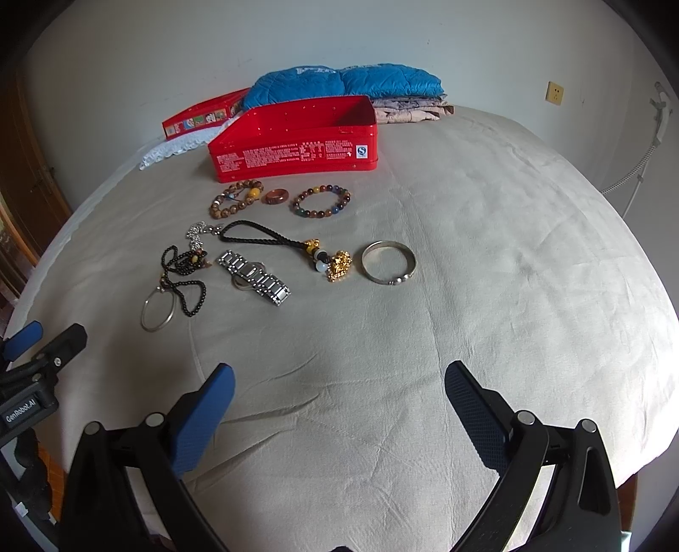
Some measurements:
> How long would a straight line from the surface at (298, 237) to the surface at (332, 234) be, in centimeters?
My estimate is 3.5 centimeters.
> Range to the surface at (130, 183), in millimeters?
Estimated at 456 millimeters.
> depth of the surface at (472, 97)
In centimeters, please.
Roughly 63.6 centimeters from the viewpoint.
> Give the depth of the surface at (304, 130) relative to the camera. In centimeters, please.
About 29.4 centimeters from the camera.
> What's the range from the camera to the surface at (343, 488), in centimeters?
The camera is 12.3 centimeters from the surface at (343, 488).
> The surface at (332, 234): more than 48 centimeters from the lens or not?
Nope.
